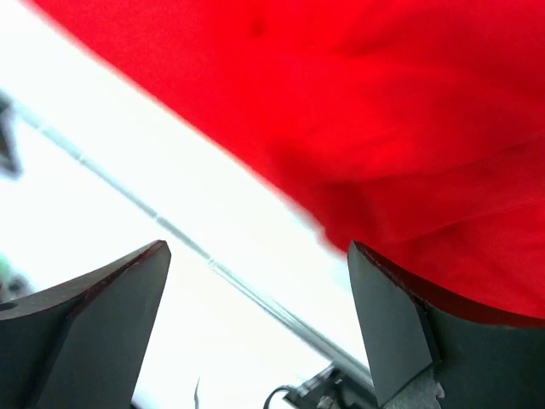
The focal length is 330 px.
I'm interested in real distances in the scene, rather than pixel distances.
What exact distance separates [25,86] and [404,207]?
343 millimetres

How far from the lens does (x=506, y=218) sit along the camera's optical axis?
0.477ft

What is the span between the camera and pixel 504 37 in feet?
0.38

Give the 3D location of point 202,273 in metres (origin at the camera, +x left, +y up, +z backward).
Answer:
(0.063, -0.057, -0.299)

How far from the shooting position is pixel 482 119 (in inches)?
5.21

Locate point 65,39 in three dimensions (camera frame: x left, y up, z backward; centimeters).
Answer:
(15.4, 12.6, -24.5)

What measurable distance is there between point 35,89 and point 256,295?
27.2 centimetres

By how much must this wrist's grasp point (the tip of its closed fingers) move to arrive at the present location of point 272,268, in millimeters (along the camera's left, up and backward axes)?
(-6, -27, -98)

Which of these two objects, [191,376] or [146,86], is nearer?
[146,86]

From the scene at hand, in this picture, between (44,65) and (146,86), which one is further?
(44,65)

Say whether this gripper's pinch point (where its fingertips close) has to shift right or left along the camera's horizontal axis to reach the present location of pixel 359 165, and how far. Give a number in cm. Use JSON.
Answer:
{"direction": "right", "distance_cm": 5.0}

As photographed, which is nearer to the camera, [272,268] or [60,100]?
[272,268]

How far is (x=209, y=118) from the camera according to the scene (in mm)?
205

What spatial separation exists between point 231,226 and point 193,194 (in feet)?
0.12

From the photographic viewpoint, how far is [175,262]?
0.32m

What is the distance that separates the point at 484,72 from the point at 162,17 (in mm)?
165

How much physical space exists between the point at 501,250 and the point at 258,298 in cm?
17.6

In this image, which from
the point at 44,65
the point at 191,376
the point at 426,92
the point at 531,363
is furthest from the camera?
the point at 191,376

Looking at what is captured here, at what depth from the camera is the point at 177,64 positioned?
19.7cm

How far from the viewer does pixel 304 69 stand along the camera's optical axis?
0.16m

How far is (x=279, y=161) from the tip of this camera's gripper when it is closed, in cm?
6.3

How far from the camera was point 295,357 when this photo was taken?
11.34 inches

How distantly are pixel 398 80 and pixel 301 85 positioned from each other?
0.05 m

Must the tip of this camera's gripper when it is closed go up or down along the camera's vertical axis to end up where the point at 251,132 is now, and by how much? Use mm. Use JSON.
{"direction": "up", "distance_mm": 61}

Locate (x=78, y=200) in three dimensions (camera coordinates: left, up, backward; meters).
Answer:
(0.208, 0.010, -0.355)

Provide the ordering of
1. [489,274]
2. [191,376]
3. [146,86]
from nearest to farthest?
[489,274]
[146,86]
[191,376]

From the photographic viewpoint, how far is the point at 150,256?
0.12 metres
